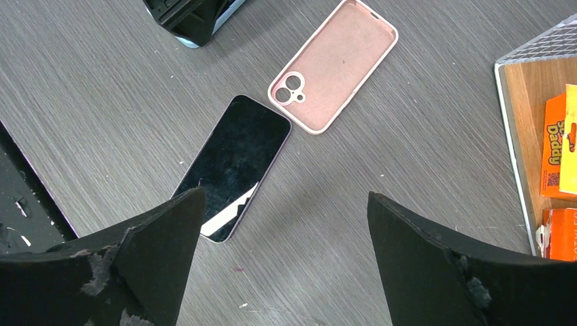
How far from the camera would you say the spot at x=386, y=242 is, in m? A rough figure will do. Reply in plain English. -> Along the camera's viewing axis, the spot at x=386, y=242 is 0.12m out.
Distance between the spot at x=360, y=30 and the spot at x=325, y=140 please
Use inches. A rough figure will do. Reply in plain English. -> A straight line from the spot at x=360, y=30 to the spot at x=325, y=140 would be 5in long.
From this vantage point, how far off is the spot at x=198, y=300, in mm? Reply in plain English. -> The camera sees the spot at x=198, y=300 at a depth of 293mm.
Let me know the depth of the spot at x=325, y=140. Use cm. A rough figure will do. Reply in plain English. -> The spot at x=325, y=140 has a depth from the camera of 31cm.
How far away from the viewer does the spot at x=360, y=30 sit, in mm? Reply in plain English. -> The spot at x=360, y=30 has a depth from the camera of 327mm.
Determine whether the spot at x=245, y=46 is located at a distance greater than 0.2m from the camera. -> Yes.
